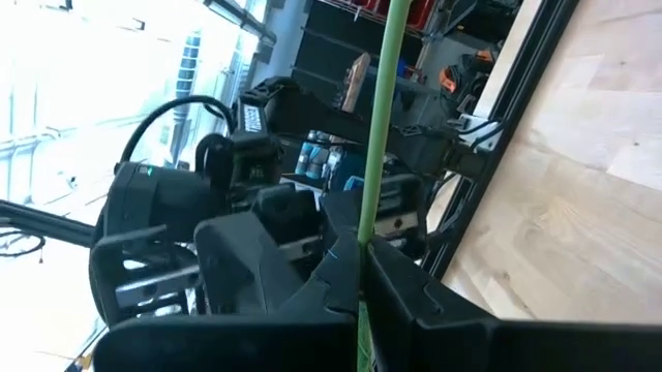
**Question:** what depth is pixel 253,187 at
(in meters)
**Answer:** 0.284

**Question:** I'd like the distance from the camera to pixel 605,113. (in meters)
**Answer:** 0.402

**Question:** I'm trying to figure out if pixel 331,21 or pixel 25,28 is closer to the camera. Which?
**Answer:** pixel 25,28

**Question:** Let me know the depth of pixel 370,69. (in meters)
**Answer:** 2.629

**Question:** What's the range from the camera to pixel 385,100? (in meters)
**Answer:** 0.098

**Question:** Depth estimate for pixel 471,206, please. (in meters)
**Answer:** 0.622

